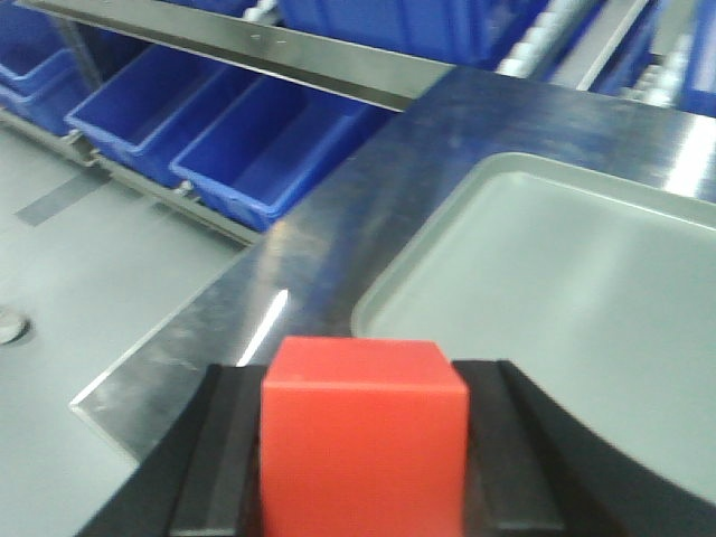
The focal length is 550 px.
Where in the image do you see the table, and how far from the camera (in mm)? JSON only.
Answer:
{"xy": [291, 270], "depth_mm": 442}

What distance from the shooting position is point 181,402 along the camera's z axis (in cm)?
37.5

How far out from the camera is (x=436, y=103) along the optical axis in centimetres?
58.2

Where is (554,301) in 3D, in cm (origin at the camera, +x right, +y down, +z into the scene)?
(13.3, 3.5, 37.9)

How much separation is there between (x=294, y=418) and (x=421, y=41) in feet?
1.84

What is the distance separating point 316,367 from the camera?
0.09 meters

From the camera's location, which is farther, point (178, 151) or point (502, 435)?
point (178, 151)

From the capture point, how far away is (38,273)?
1.64m

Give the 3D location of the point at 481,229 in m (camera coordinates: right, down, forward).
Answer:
(0.098, -0.015, 0.441)

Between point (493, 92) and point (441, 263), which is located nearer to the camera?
point (441, 263)

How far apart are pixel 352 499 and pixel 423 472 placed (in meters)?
0.01

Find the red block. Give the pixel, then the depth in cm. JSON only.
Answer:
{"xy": [364, 441], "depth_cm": 8.7}

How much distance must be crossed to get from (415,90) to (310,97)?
2.900 ft

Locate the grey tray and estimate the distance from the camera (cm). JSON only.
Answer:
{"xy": [583, 291], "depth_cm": 38.0}

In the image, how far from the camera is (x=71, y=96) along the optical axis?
5.735 ft

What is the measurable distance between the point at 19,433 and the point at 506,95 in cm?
126.1

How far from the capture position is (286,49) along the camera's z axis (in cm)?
77.9

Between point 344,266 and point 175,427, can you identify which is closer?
point 175,427

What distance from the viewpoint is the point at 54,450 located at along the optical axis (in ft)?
4.05

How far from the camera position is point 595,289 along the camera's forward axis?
380mm
